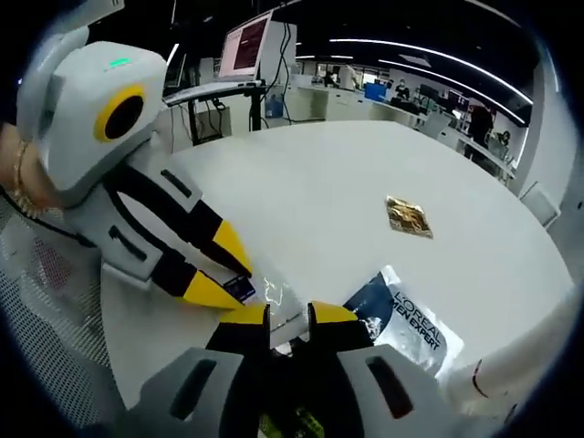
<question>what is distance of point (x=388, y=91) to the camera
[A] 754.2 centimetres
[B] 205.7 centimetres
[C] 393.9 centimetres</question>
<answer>[B] 205.7 centimetres</answer>
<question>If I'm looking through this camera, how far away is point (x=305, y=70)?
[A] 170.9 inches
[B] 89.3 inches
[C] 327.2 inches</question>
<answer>[A] 170.9 inches</answer>
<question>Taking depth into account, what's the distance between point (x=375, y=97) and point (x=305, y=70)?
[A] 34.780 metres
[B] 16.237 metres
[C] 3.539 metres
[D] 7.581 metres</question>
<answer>[C] 3.539 metres</answer>
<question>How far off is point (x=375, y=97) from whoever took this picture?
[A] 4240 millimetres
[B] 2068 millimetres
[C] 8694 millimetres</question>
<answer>[B] 2068 millimetres</answer>
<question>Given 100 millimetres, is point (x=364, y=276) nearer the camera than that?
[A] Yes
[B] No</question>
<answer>[B] No</answer>
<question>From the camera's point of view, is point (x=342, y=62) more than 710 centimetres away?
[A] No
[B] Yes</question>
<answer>[A] No</answer>
